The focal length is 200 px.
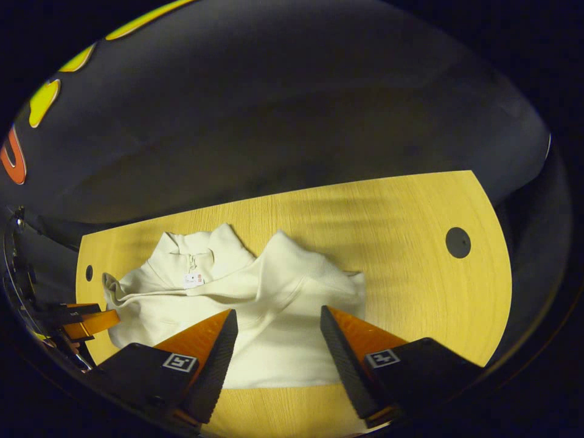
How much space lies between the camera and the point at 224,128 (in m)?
0.18

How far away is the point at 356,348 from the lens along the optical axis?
0.252 feet

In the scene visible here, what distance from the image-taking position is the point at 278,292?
0.23 meters

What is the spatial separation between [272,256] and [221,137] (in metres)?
0.18

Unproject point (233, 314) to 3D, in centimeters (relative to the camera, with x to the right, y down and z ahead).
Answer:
(-4.6, 8.7, 13.3)

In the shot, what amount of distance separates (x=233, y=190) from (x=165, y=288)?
217 millimetres

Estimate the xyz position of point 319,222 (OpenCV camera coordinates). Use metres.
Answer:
(0.040, 0.006, 0.282)

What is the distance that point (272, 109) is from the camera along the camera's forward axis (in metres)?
0.17

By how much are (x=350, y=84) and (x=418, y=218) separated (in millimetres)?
234

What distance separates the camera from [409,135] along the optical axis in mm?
209

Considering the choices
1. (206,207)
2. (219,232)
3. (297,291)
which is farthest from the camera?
(206,207)

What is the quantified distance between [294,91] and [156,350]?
0.24 meters

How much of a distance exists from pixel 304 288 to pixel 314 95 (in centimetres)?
24.8

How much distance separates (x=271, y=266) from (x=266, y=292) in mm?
39

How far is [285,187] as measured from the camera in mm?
308

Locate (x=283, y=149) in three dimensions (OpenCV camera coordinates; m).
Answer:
(-0.010, -0.099, 0.231)

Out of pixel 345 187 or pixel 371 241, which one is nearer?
pixel 371 241

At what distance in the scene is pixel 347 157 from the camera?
0.833 ft

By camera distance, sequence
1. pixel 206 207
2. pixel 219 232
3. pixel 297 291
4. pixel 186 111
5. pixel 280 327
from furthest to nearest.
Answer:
pixel 206 207 > pixel 219 232 > pixel 297 291 > pixel 280 327 > pixel 186 111

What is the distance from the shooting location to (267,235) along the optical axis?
28.3cm

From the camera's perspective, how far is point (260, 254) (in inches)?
10.38

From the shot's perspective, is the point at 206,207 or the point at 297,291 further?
the point at 206,207

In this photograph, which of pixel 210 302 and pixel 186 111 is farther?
pixel 210 302
